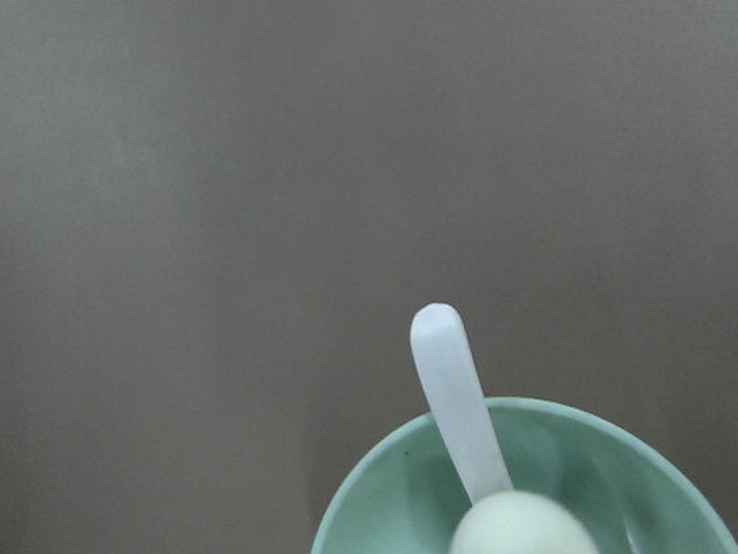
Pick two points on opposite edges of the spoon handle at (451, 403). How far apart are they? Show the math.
Actual size: about 1.6 cm
Endpoints: (432, 409), (482, 394)
Size in the image = sqrt((482 - 432)^2 + (409 - 394)^2) = 52 px
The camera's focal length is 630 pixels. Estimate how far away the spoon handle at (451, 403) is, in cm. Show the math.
Depth = focal length * actual size / size in the image = 630 * 1.6 / 52 = 19.4 cm
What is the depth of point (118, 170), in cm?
32.2
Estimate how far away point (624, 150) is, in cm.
24.7
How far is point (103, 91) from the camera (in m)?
0.334
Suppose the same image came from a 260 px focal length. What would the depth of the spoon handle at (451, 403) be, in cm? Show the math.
Depth = focal length * actual size / size in the image = 260 * 1.6 / 52 = 8.0 cm
